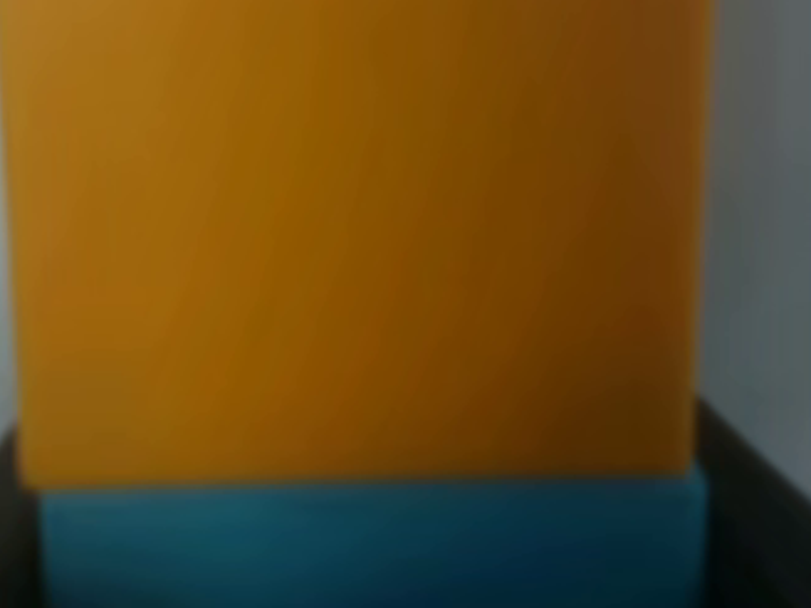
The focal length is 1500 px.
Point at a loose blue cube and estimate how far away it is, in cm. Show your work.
Pixel: (369, 572)
Edge pixels: (46, 598), (701, 574)
Apparent size = √((701 - 46)² + (598 - 574)²) = 655 px
Real size ≈ 4.4 cm
Distance from the camera = focal length · real size / apparent size = 1500 · 4.4 / 655 = 10.1 cm
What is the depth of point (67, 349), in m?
0.097
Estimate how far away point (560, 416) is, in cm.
9.8
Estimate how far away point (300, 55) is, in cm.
9.2
